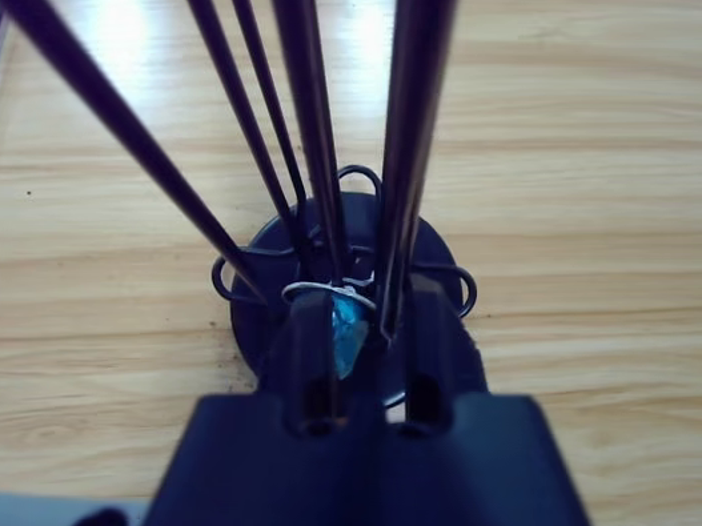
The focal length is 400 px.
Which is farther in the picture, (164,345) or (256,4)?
(256,4)

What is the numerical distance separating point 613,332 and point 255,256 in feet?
0.60

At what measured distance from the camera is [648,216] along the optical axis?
0.22 meters

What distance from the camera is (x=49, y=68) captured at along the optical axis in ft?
0.77

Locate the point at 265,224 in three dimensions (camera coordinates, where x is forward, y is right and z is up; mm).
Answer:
(199, -42, 19)

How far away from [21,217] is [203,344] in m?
0.11

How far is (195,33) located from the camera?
0.807ft

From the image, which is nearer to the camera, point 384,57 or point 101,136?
point 101,136

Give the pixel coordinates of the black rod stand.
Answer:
(339, 273)

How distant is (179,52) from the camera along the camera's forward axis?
24.1 centimetres

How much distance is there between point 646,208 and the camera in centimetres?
22.1

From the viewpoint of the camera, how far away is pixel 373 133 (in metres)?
0.23

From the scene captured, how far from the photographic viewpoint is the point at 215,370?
0.18m

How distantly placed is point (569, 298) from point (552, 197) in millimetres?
58

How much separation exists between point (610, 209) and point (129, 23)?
296 mm

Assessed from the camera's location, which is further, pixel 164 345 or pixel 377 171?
pixel 377 171

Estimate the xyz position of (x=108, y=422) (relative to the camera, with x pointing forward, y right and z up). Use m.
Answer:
(0.173, -0.108, -0.071)

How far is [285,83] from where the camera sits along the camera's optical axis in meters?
0.23
